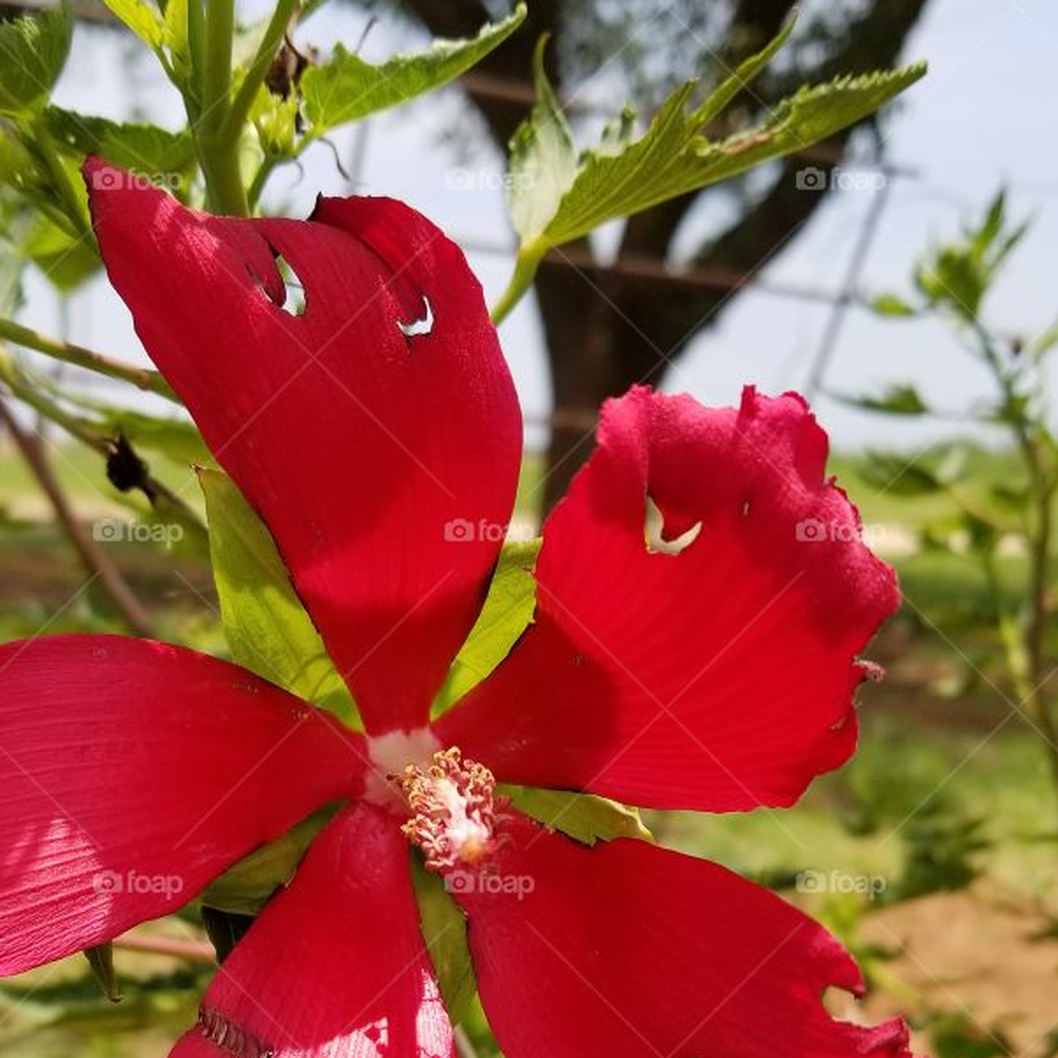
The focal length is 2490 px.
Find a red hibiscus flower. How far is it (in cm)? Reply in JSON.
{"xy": [336, 951], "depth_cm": 32.9}
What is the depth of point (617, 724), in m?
0.332
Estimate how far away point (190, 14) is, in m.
0.322
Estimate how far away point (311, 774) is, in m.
0.340
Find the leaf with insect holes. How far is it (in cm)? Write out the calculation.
Pixel: (665, 152)
Edges: (512, 201), (921, 71)
Apparent span = √((921 - 512)² + (201 - 71)²) = 429 px
True span ≈ 6.1 cm
Depth = focal length · true span / apparent span = 2490 · 6.1 / 429 = 35.4 cm
